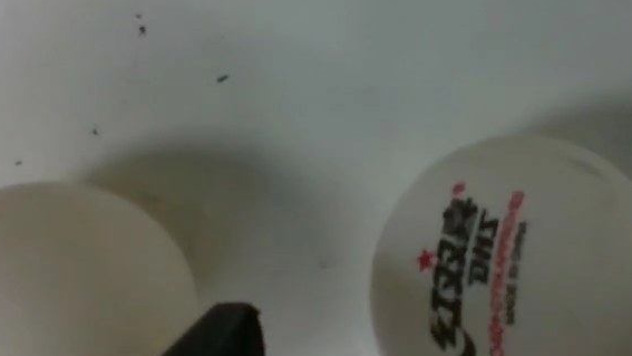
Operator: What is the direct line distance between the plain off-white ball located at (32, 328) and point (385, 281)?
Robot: I'd say 42mm.
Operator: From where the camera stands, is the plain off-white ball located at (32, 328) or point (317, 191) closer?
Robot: Should be the plain off-white ball located at (32, 328).
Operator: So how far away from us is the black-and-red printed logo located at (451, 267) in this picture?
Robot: Depth: 117mm.
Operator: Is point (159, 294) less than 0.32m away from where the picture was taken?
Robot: yes
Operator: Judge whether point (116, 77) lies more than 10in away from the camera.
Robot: no
